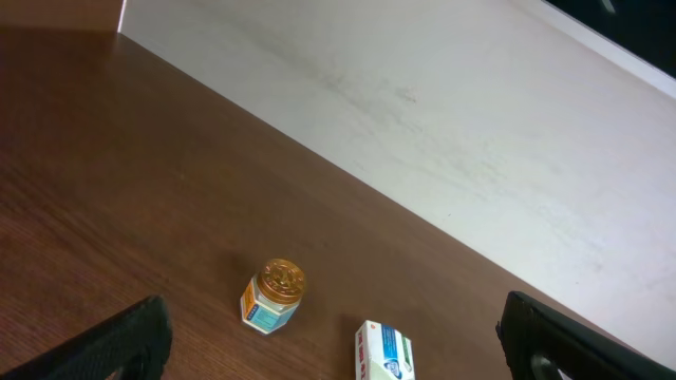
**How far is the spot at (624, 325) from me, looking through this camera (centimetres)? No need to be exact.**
I'd say 65 centimetres.

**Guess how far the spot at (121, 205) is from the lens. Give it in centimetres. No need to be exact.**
I'd say 32 centimetres.

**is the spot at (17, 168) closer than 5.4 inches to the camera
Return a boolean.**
False

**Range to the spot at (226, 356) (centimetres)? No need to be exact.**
Maybe 25 centimetres.

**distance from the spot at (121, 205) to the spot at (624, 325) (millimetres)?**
About 859 millimetres apart.

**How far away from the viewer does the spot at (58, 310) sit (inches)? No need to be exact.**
Its depth is about 9 inches.

